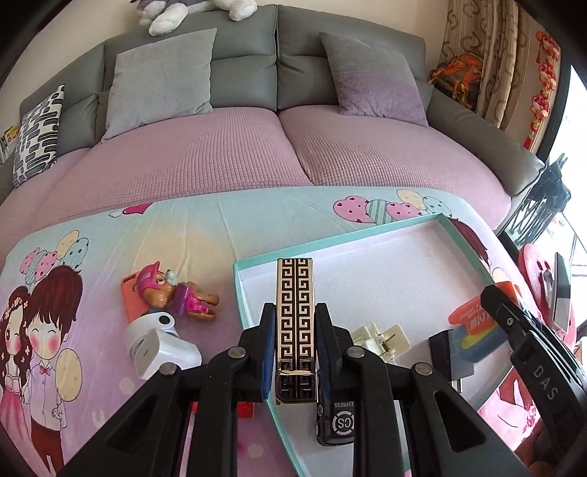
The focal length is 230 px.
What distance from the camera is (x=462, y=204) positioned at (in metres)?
0.353

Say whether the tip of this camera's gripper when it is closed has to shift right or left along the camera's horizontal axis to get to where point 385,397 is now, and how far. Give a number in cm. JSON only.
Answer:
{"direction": "right", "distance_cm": 2.8}

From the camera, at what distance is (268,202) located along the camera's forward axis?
0.997 ft

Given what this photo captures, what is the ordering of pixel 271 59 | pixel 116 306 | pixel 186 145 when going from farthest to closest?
pixel 271 59 > pixel 186 145 > pixel 116 306

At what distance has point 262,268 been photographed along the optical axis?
220mm

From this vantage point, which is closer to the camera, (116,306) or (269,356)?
(269,356)

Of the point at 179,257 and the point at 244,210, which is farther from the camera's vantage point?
the point at 244,210

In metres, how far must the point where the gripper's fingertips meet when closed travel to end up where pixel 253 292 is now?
0.094

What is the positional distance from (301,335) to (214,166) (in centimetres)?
36.7

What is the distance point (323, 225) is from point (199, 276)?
0.523 feet

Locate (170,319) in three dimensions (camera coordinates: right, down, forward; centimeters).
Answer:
(-10.2, 5.6, 16.3)

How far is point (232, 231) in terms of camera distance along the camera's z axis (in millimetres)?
264

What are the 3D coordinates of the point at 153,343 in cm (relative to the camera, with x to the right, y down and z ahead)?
(-10.1, 6.6, 13.2)

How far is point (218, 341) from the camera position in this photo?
18.5 cm

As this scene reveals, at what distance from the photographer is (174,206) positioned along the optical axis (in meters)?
0.292

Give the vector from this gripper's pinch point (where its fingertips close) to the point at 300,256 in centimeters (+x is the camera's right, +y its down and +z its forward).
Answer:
(0.8, -3.1, 9.7)

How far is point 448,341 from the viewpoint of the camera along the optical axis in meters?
0.157

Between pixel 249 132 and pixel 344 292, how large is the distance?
449mm

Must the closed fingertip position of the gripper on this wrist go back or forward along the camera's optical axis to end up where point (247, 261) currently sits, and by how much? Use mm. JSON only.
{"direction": "forward", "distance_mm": 76}

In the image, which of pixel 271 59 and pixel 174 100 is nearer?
pixel 174 100

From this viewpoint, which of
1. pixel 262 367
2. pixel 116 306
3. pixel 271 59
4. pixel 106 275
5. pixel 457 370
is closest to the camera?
pixel 262 367

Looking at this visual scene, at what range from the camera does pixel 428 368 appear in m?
0.063

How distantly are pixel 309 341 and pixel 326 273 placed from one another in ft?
0.455

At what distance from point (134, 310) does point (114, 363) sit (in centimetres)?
6.4

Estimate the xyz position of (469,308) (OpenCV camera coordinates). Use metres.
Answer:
(0.139, 0.044, 0.134)

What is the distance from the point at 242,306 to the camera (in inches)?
7.04

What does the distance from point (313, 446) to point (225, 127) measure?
62.4 centimetres
